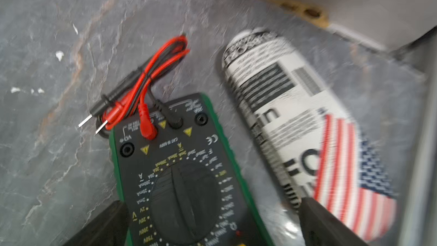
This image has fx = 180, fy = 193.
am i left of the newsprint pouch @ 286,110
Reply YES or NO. YES.
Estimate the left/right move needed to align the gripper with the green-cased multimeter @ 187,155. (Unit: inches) Left 0.7 in.
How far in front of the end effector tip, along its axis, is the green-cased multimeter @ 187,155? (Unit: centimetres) 3.4 cm.
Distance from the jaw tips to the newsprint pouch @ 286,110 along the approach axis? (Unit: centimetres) 4.5 cm.
